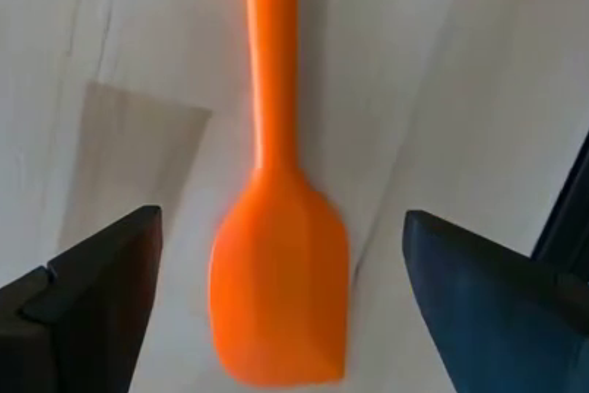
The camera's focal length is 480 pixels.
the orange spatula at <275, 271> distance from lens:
5.0 inches
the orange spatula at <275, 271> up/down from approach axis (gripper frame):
0.7 inches down
